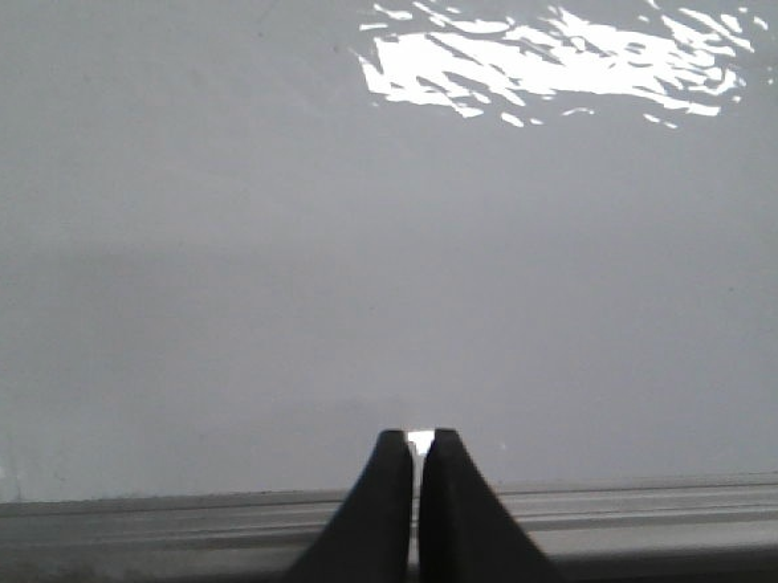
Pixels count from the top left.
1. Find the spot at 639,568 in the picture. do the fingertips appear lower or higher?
Higher
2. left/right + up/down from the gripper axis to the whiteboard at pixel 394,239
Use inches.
Left by 0.2 in and up by 1.0 in
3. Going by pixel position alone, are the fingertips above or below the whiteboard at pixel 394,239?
Below
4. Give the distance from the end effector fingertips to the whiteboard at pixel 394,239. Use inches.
Roughly 2.7 in
